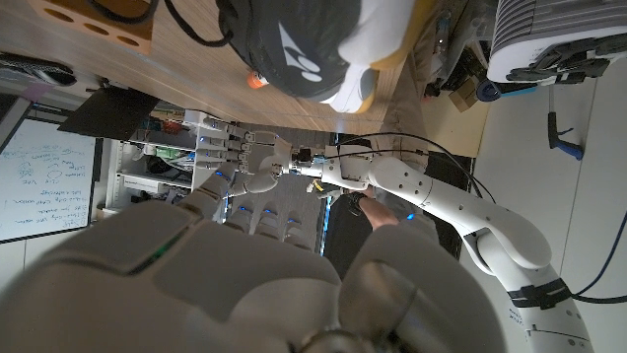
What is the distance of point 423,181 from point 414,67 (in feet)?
3.766

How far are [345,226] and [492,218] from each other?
147.7cm

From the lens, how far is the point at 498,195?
4.303ft

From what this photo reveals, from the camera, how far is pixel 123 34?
0.251 m

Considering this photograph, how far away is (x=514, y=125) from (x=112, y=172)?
9.489ft

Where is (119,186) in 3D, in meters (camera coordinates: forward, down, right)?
(1.874, 0.086, -1.702)

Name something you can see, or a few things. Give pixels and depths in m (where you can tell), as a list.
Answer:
- wooden block (96,24): 0.237 m
- black sneaker (303,48)

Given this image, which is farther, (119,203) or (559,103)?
(119,203)

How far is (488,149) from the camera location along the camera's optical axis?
4.766 feet

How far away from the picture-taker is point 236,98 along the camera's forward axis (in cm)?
57.8

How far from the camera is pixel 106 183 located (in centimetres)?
178.2

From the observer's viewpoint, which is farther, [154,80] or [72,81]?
[72,81]

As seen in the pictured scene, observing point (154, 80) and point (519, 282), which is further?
point (154, 80)

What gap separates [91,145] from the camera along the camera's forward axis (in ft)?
5.389

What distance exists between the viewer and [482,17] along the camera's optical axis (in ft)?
3.420

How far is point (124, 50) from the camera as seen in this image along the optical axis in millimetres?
388

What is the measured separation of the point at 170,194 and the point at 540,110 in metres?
2.574

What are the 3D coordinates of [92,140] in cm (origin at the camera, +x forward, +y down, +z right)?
(164.9, -25.5, -170.8)
